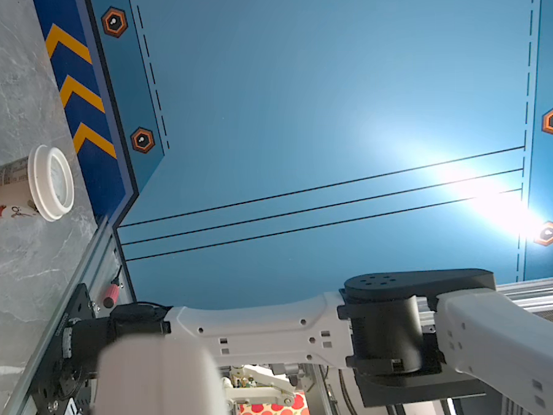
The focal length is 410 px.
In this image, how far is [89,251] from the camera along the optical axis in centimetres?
63.2

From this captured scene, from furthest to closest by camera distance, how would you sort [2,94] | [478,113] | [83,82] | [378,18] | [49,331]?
[478,113]
[378,18]
[83,82]
[49,331]
[2,94]

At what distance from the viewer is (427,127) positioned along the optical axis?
2.693ft

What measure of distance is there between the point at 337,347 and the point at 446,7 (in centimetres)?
54.9

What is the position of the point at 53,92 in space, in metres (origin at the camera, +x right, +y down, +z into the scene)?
(-0.346, -0.171, 0.577)

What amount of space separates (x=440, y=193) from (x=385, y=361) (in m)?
0.487

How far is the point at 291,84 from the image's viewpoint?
2.449ft

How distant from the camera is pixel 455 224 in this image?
0.903 m

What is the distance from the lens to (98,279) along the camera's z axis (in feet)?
2.146

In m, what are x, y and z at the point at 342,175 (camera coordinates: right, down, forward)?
(0.106, -0.055, 0.825)

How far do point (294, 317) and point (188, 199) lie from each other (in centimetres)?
39.1

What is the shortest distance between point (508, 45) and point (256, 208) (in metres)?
0.459

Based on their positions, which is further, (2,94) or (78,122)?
(78,122)

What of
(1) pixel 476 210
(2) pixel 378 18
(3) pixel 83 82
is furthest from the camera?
(1) pixel 476 210

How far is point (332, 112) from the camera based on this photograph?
2.554 ft

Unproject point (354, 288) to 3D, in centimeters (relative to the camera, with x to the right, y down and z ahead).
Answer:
(6.9, 7.5, 45.8)

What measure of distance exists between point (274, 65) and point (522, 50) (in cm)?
38.2

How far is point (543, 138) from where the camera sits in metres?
0.866

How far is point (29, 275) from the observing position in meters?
0.421

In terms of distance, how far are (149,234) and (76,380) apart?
36.7cm

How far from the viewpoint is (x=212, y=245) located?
0.829 meters

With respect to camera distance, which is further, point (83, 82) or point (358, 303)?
point (83, 82)

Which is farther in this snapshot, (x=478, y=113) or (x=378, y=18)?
(x=478, y=113)
